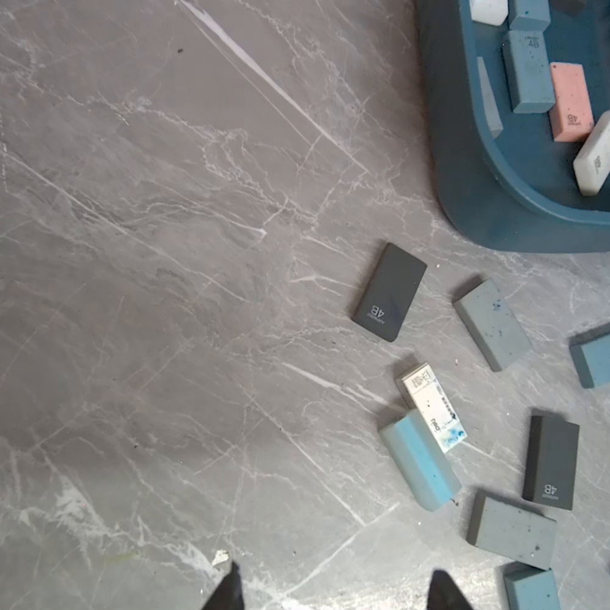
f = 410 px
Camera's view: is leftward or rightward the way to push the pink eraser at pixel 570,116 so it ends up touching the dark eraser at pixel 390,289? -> Leftward
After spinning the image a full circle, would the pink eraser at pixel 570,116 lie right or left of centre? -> Right
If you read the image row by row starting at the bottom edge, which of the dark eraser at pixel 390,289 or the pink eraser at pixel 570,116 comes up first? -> The dark eraser
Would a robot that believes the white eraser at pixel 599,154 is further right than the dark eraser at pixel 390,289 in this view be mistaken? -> No
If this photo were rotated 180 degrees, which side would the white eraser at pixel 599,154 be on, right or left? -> Left
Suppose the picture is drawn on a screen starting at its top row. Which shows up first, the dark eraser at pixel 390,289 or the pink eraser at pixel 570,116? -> The pink eraser
